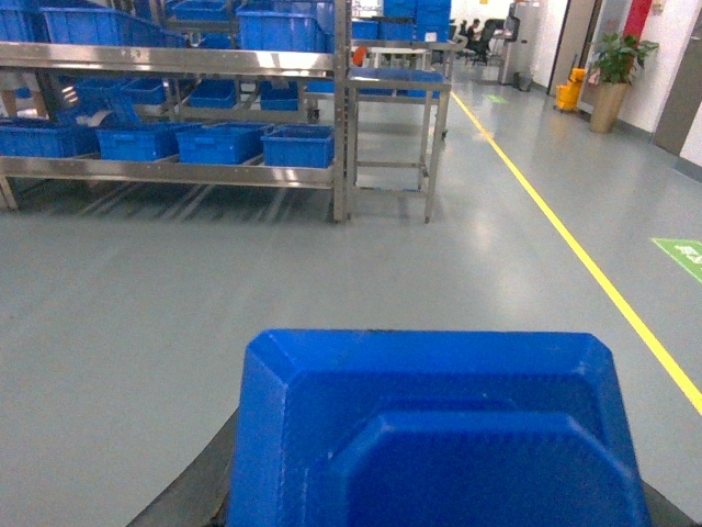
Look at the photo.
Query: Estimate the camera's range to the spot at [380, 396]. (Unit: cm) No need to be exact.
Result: 7 cm.
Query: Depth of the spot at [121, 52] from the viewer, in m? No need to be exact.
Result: 2.03 m.
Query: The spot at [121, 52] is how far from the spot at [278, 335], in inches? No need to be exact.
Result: 97 in.
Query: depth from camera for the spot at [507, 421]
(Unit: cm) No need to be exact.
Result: 6 cm.
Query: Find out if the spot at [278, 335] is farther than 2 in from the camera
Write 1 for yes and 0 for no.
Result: 1
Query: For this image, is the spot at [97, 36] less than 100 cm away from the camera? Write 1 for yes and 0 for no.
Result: 0
